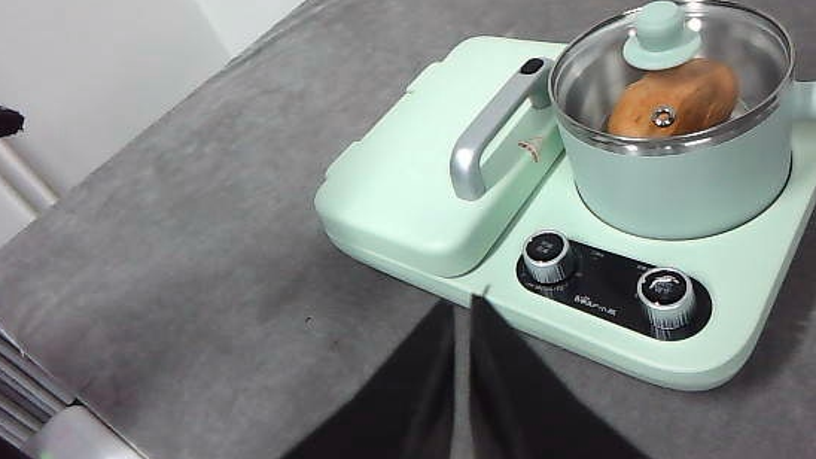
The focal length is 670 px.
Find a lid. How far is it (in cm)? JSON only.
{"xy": [660, 35], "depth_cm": 42.1}
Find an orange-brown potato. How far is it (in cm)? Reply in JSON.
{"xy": [700, 88], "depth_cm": 43.6}
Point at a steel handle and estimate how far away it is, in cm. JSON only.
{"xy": [527, 84], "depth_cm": 51.8}
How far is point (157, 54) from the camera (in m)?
1.606
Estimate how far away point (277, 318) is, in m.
0.597
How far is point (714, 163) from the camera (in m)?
0.407
